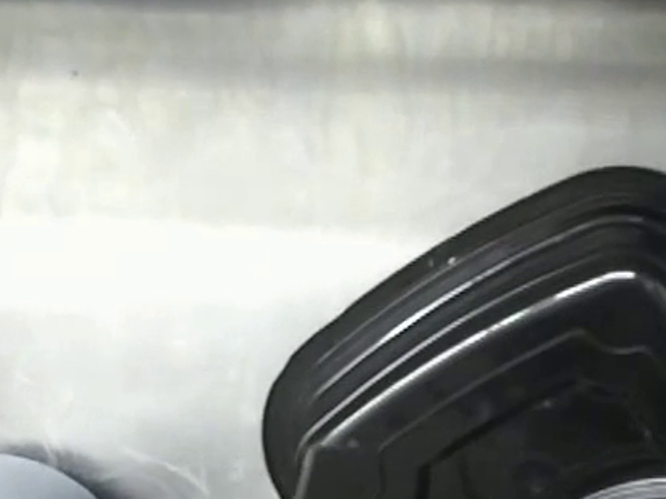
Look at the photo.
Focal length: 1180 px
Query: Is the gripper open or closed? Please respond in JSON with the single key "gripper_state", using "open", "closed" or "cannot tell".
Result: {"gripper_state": "cannot tell"}
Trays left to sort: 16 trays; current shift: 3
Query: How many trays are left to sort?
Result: There are 16 trays left to sort.
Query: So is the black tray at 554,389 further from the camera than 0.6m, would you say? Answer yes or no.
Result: no
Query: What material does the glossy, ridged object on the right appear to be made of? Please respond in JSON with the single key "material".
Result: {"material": "plastic"}
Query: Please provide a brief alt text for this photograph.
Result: Black tray-like object on a pale surface
